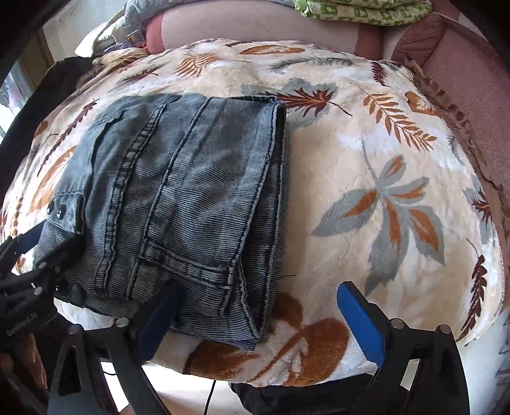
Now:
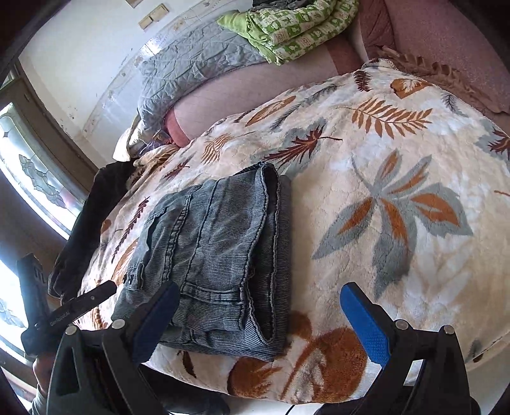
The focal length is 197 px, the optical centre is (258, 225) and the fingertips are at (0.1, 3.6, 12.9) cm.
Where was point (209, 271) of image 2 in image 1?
[186, 230]
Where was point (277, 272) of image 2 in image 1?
[275, 244]
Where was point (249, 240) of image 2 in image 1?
[246, 197]
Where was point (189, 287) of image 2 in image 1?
[155, 251]
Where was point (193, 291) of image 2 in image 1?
[161, 257]
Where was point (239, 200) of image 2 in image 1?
[233, 133]
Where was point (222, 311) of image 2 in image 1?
[200, 292]
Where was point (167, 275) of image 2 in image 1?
[114, 219]
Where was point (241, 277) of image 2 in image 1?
[233, 252]
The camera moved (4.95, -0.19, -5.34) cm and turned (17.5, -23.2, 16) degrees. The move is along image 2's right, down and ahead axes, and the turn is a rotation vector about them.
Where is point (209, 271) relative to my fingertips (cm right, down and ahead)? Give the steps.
Same point in image 1: (186, 230)
Lens distortion: small
Without the rotation = (186, 230) rotated by (-17.5, 23.2, -16) degrees = (279, 300)
Disparity in x = 279 - 209 = 70 px
Pixels from centre = 279 - 258 = 21 px
Depth = (focal length * move right - pixels from centre * move ahead) / disparity = (197 * 4.95 - 21 * (-5.34)) / 70 = (975.15 - (-112.14)) / 70 = 1087.29 / 70 = 15.5 cm
Right of the camera ≈ -4.0 cm
Down from the camera ≈ 3.8 cm
Offset = (right, down, depth) - fingertips = (-4.0, 3.8, 15.5) - (0.1, 3.6, 12.9) = (-4.1, 0.2, 2.6) cm
Between the fingers? no
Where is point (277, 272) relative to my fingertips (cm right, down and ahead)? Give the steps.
Same point in image 1: (275, 244)
Lens distortion: small
Without the rotation = (275, 244) rotated by (-17.5, 23.2, -16) degrees = (384, 296)
Disparity in x = 384 - 277 = 107 px
Pixels from centre = 384 - 258 = 126 px
Depth = (focal length * move right - pixels from centre * move ahead) / disparity = (197 * 4.95 - 126 * (-5.34)) / 107 = (975.15 - (-672.84)) / 107 = 1647.99 / 107 = 15.4 cm
Right of the camera = (x - centre x) * depth / focal length = (277 - 258) * 15.4 / 197 = 1.5 cm
Down from the camera = (y - centre y) * depth / focal length = (272 - 225) * 15.4 / 197 = 3.7 cm
Offset = (right, down, depth) - fingertips = (1.5, 3.7, 15.4) - (0.1, 3.6, 12.9) = (1.4, 0.1, 2.5) cm
Between the fingers? no
